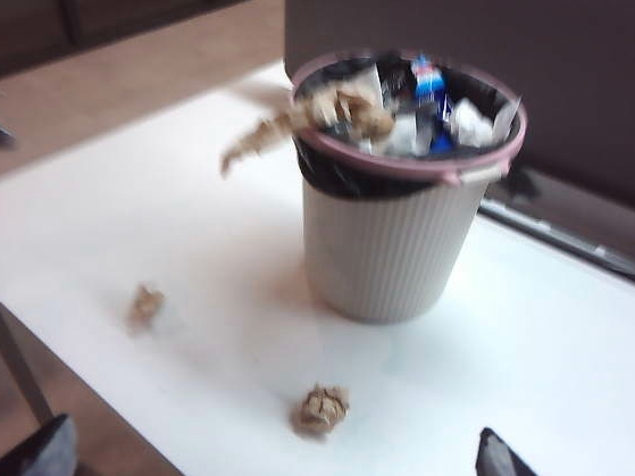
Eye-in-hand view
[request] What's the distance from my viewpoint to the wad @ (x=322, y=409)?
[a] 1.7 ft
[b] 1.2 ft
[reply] a
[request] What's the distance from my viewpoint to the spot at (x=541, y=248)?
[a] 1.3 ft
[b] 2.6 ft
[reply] b
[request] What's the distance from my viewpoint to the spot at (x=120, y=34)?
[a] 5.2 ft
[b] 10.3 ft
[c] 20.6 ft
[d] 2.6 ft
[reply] b
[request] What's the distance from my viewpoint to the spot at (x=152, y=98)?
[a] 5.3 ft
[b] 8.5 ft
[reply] b
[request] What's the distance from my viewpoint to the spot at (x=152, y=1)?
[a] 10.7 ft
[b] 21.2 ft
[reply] a
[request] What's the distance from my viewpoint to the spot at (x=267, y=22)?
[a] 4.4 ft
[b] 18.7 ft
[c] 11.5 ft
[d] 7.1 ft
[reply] c
